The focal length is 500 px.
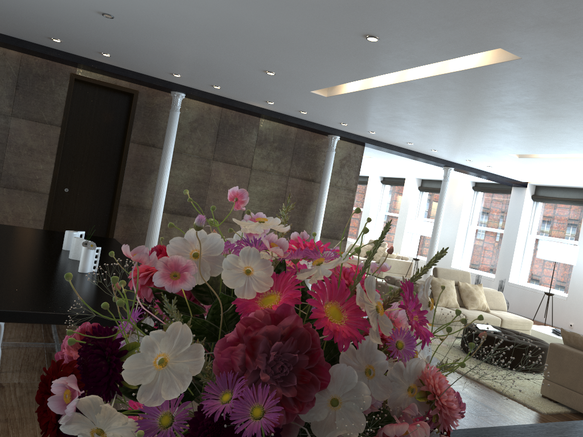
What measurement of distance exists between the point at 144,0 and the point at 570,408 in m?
5.53

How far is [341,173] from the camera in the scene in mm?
9742

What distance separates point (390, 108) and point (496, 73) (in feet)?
7.35

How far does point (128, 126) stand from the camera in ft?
25.6

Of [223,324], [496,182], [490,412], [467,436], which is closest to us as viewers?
[223,324]

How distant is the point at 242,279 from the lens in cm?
50

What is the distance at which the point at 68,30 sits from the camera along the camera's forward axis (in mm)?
5797

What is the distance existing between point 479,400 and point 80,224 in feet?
20.2

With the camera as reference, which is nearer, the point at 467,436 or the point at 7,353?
the point at 467,436

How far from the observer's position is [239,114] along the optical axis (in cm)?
865

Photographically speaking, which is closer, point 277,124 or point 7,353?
point 7,353

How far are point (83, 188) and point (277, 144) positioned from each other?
10.9 feet

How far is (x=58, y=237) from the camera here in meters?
5.13

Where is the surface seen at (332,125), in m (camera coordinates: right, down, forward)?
(0.71, -1.62, 8.81)

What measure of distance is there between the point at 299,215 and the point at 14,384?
21.4ft

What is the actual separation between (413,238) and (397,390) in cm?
1504

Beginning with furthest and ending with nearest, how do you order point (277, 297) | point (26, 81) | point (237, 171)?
point (237, 171)
point (26, 81)
point (277, 297)

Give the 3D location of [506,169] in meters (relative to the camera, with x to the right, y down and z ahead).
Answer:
(4.32, -0.99, 10.11)

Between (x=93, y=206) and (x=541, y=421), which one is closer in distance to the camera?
(x=541, y=421)

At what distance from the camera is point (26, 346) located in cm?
400

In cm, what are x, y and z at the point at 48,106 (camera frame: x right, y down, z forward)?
(-351, -161, 727)

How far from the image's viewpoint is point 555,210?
37.2 feet

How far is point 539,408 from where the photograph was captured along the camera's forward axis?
4791 mm
